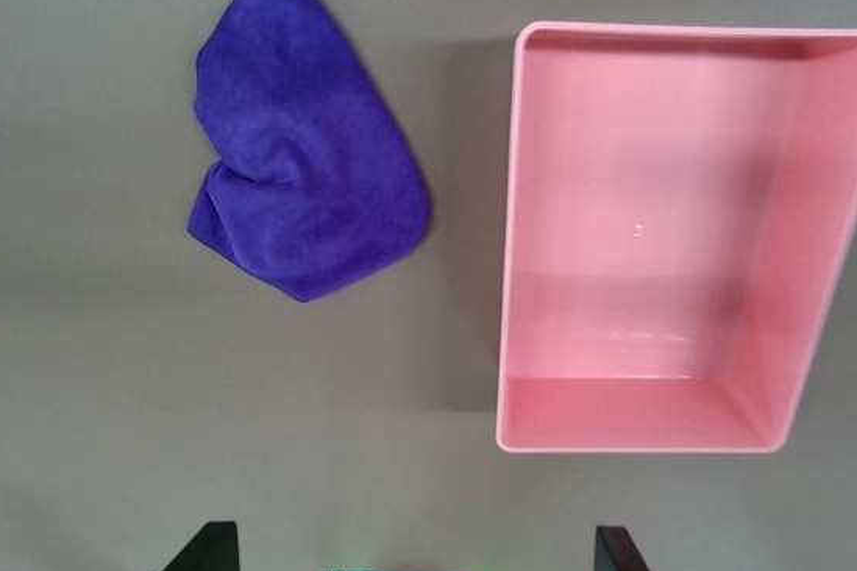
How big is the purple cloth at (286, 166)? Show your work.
Physical size ≈ 21.3 cm
Edge pixels: (210, 38), (354, 280)
Size in pixels = √((354 − 210)² + (280 − 38)²) = 282 px
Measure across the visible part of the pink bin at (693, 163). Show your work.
Physical size ≈ 25.0 cm
Edge pixels: (508, 232), (846, 248)
Size in pixels = √((846 − 508)² + (248 − 232)²) = 338 px
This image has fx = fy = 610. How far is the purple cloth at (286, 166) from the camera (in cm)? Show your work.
Depth = focal length × physical size ÷ size in pixels = 610 × 21.3 ÷ 282 = 46.1 cm
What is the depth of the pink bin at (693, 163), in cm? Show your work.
Depth = focal length × physical size ÷ size in pixels = 610 × 25.0 ÷ 338 = 45.1 cm
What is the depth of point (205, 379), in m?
0.581
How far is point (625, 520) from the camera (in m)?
0.671
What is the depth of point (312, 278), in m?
0.526
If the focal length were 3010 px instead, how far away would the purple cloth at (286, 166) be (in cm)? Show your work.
Depth = focal length × physical size ÷ size in pixels = 3010 × 21.3 ÷ 282 = 227.4 cm
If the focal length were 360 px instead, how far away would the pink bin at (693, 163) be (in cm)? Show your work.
Depth = focal length × physical size ÷ size in pixels = 360 × 25.0 ÷ 338 = 26.6 cm
